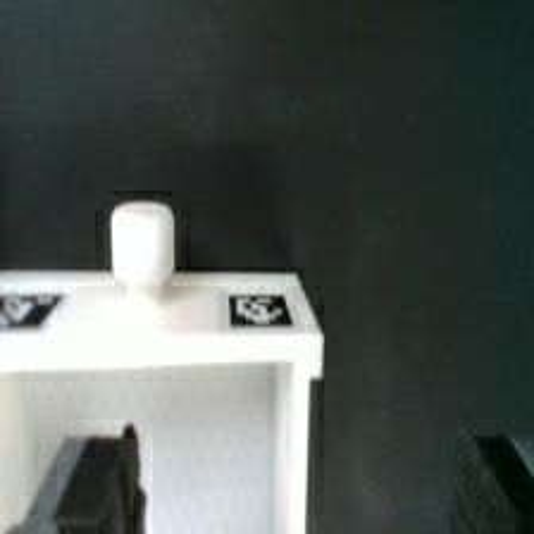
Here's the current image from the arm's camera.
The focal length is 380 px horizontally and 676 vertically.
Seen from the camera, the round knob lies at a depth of 0.12m.
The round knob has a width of 0.02m.
